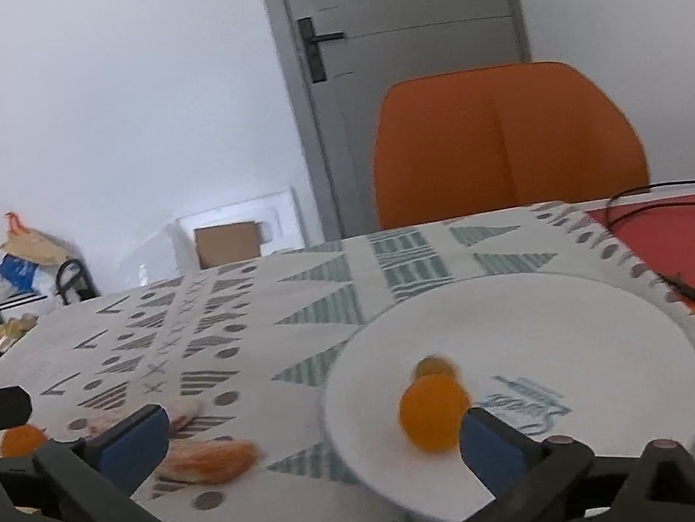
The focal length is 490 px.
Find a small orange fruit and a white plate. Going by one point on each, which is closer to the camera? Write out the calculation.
Small orange fruit: pixel (433, 406), depth ≈ 22.7 cm
White plate: pixel (574, 357), depth ≈ 26.0 cm
Compare the depths: 22.7 < 26.0
Answer: small orange fruit
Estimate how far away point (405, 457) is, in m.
0.23
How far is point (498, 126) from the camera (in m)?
0.73
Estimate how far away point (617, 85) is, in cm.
98.6
